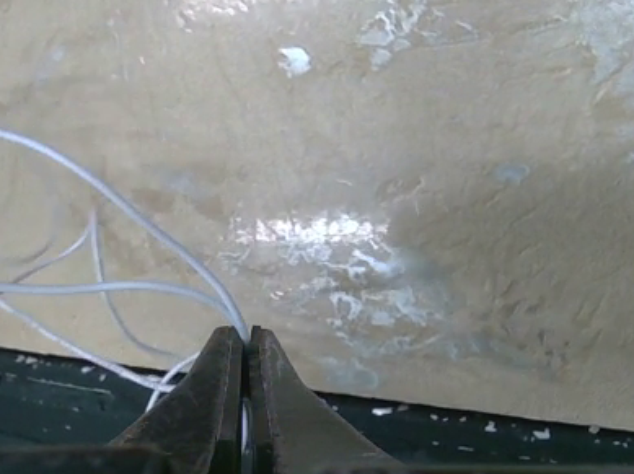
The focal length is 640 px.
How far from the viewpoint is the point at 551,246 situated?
17.8 centimetres

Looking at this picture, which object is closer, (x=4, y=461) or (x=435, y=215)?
(x=4, y=461)

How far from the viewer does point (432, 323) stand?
0.641ft

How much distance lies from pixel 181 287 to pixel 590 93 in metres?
0.14

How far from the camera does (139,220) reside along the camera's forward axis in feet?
0.76

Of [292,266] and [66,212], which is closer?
[292,266]

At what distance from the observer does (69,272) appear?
0.25m

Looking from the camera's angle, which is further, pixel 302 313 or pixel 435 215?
pixel 302 313

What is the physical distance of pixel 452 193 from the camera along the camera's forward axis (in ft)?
0.61

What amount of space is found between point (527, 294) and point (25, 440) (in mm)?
231

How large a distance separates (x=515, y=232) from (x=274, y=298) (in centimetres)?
8.0

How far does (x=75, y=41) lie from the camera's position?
22.6 cm

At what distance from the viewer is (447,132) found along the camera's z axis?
0.18 m

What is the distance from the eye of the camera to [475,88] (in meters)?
0.18

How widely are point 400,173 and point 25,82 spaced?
0.15 m

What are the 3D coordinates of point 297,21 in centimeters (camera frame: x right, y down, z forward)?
(-0.6, -6.3, 19.3)

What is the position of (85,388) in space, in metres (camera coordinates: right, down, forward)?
(-0.097, 0.064, 0.258)

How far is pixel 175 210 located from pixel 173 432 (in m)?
0.15

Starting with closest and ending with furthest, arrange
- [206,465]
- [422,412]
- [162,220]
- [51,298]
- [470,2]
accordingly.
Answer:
[206,465]
[470,2]
[422,412]
[162,220]
[51,298]

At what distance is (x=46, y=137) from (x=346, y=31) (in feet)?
0.42

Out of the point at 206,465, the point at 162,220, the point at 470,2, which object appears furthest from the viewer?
the point at 162,220

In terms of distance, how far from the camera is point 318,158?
0.652ft

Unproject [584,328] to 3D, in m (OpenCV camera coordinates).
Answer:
(0.072, 0.025, 0.179)
